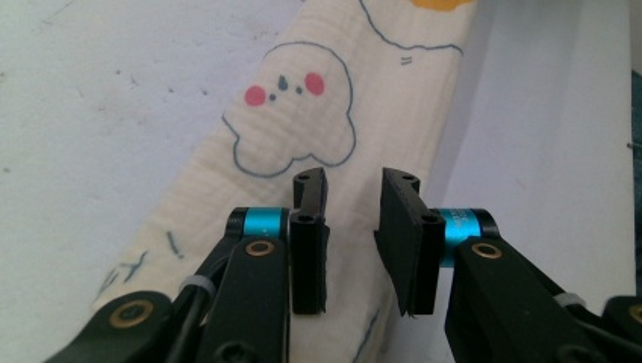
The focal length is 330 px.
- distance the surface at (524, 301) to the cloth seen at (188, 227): 8.3 centimetres
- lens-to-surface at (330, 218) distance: 10.0 centimetres
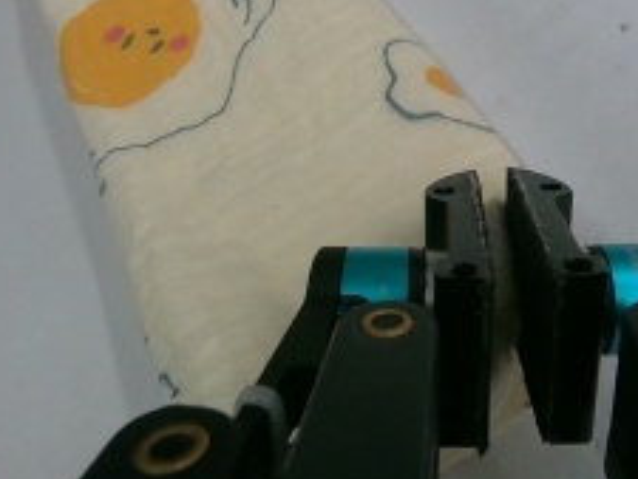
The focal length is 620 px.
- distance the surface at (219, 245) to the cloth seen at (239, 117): 2.9 centimetres
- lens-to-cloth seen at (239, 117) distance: 12.6 centimetres
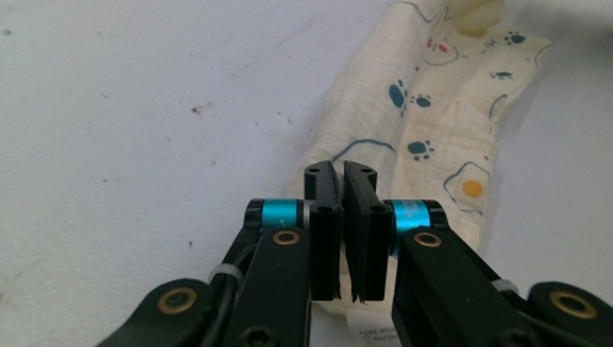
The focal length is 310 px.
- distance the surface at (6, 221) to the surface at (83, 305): 5.8 centimetres
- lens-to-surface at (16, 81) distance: 19.3 centimetres
